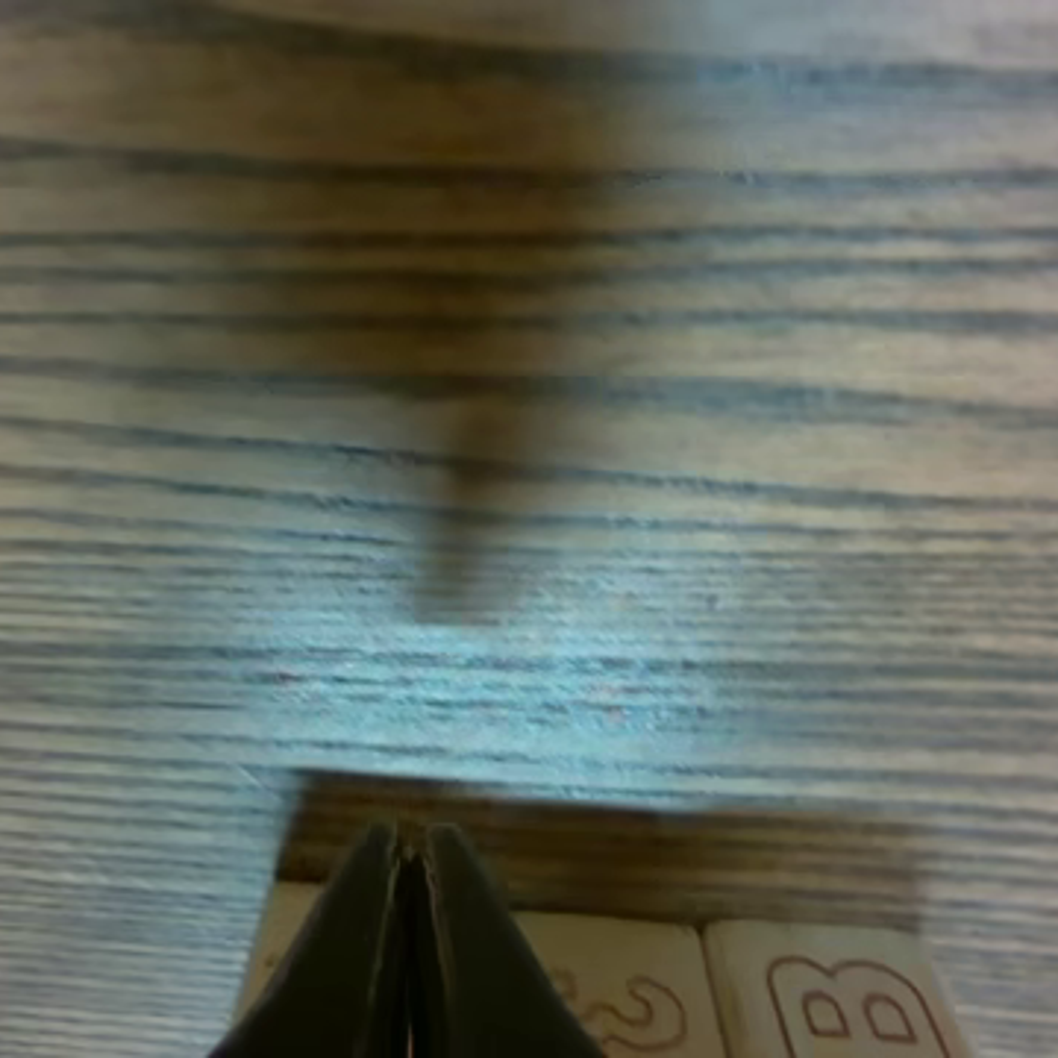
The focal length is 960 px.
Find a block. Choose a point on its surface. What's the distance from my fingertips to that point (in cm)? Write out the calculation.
Where the fingertips would meet: pixel (404, 875), depth ~ 9.5 cm
Block: pixel (830, 988), depth ~ 12.1 cm
Ahead = object depth - fingertip depth = 12.1 - 9.5 = 2.6 cm
Right of the fingertips ~ 5.4 cm
Down from the fingertips ~ 2.4 cm
Distance = sqrt(ahead**2 + right**2 + down**2) = sqrt(2.6**2 + 5.4**2 + 2.4**2) = 6.5 cm
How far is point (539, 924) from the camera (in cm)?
13.1
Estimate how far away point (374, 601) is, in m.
0.114
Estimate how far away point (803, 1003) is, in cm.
11.9
